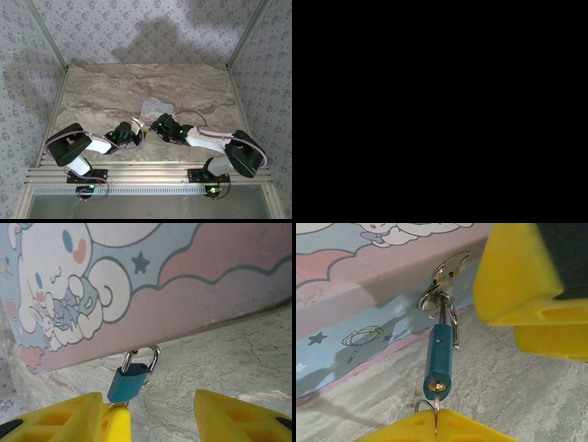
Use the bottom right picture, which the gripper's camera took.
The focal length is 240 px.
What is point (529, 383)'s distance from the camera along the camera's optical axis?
162 mm

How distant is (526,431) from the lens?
143mm

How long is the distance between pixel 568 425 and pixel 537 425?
23 mm

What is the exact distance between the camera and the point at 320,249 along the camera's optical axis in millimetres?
82

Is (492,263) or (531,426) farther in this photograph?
(531,426)

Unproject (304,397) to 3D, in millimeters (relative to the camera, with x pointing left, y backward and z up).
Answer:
(66, -113, -31)

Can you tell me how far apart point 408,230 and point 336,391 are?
8.7 centimetres

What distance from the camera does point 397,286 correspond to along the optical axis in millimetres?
93

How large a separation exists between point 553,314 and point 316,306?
6.8 cm

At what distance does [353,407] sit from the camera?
0.122 m

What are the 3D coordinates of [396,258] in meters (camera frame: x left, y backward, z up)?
(0.017, -0.088, 0.027)

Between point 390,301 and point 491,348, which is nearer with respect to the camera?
point 390,301

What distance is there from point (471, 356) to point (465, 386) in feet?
0.072

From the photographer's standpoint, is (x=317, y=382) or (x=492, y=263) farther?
(x=317, y=382)

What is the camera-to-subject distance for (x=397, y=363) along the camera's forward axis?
0.467ft

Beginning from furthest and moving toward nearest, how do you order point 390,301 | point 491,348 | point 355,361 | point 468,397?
point 491,348
point 468,397
point 355,361
point 390,301

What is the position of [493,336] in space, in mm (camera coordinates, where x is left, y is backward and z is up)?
(-37, -175, -3)

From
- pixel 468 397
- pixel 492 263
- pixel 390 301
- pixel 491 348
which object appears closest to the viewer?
pixel 492 263

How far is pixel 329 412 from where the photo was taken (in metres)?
0.118

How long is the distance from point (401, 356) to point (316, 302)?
3.10 inches

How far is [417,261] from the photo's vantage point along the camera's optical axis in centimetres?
9.1

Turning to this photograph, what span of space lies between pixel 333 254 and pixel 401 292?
2.9cm

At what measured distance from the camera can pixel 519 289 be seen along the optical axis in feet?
0.205
